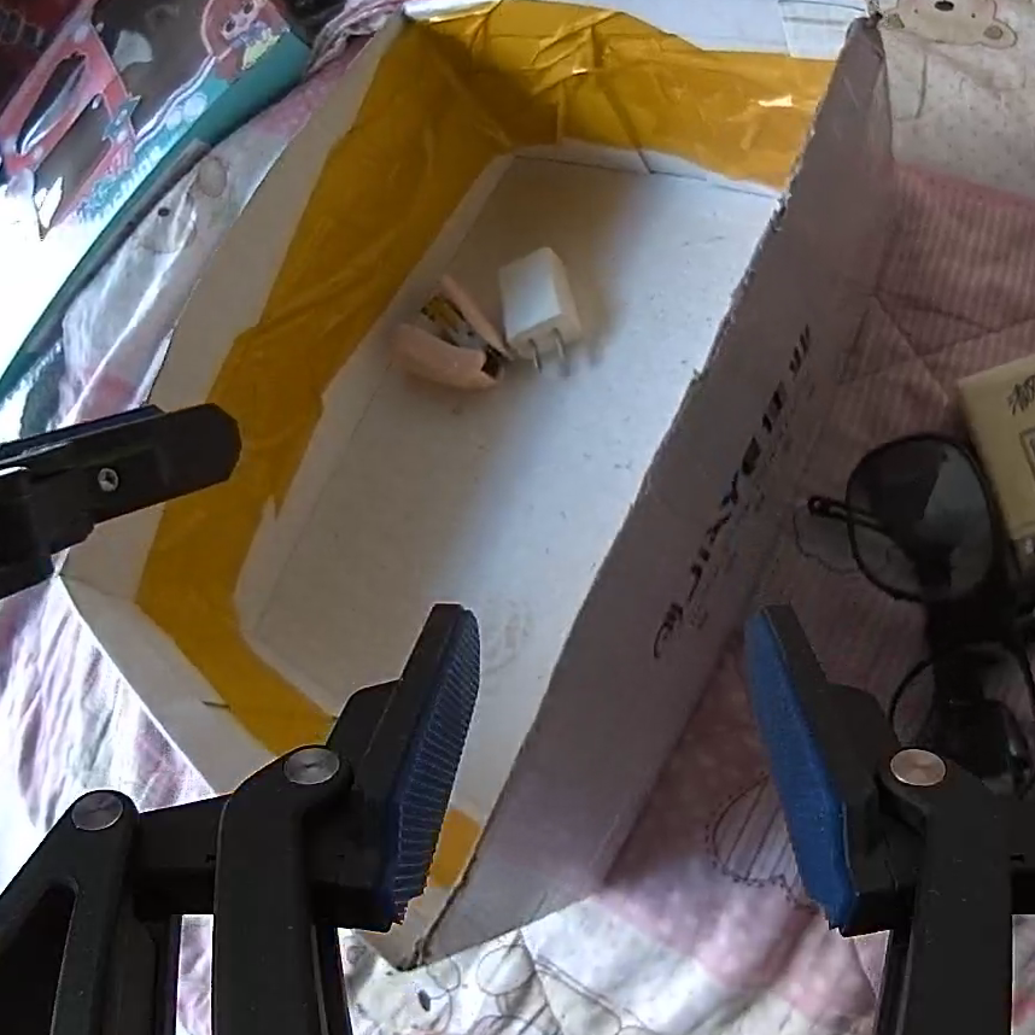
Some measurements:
The width across the white charger works out to 1.3 inches.
In camera coordinates, the white charger has a depth of 13.0 inches.
